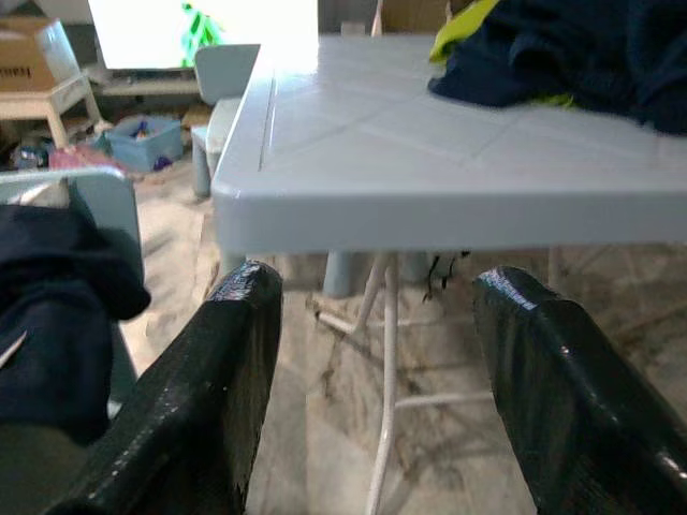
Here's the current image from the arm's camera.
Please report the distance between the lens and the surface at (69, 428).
31.8 cm.
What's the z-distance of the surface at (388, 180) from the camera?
24.6 cm.
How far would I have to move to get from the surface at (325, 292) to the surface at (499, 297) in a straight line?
121.3 cm.
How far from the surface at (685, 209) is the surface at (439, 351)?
91.9 cm.
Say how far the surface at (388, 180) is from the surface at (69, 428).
29.4 cm.
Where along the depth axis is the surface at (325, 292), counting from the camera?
129.2 cm.
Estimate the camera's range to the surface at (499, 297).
8.7 cm.
